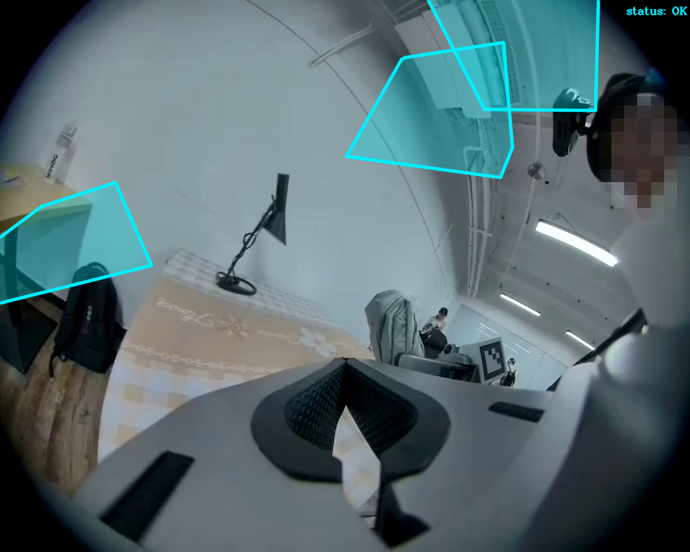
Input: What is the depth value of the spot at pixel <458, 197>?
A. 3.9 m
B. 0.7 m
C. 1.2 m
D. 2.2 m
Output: D.
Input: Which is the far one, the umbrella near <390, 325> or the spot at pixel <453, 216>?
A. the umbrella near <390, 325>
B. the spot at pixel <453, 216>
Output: B.
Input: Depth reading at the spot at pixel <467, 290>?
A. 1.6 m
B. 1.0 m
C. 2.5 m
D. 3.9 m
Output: D.
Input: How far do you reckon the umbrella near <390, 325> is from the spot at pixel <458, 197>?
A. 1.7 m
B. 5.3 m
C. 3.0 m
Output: C.
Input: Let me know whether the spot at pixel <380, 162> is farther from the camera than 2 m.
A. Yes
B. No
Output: B.
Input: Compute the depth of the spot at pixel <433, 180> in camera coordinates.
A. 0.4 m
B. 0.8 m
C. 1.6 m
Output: C.
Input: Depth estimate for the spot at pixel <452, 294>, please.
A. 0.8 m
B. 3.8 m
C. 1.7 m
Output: B.
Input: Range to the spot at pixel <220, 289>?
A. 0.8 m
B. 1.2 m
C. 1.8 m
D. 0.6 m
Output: D.
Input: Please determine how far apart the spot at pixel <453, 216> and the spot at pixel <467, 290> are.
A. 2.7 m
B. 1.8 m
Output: A.
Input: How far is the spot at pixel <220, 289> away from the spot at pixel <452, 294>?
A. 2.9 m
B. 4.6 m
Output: B.
